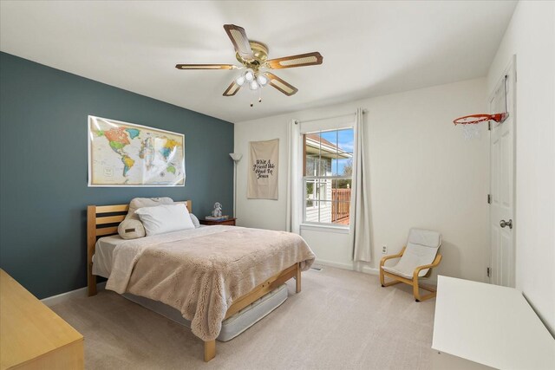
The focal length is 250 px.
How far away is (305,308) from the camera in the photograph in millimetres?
2633

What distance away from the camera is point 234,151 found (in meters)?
5.15

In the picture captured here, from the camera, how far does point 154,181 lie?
369cm

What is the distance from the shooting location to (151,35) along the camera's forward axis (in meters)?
2.16

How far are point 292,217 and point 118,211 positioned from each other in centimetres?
258

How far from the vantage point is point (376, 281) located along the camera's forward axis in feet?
11.1

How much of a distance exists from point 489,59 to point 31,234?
508cm

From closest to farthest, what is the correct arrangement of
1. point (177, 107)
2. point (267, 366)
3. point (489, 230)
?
point (267, 366)
point (489, 230)
point (177, 107)

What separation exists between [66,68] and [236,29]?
238 cm

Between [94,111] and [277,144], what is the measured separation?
272 centimetres

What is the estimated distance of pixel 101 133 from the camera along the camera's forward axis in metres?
3.11

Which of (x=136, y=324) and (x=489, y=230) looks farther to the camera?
(x=489, y=230)

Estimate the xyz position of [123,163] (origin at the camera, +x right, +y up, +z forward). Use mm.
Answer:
(-2065, 291, 3312)

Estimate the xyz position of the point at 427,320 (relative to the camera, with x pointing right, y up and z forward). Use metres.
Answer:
(1.45, -1.30, 2.38)

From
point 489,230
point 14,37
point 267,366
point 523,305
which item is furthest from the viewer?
point 489,230

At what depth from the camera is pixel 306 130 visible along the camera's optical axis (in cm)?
430

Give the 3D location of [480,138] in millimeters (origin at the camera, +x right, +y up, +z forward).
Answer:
(2419, 557, 2938)

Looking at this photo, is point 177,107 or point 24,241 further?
point 177,107

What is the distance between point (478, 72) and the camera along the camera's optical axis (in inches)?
111

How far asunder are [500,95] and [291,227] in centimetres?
312

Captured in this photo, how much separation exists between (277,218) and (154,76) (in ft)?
9.66

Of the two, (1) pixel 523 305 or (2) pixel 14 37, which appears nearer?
(1) pixel 523 305

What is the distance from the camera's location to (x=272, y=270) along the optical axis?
2.45 metres
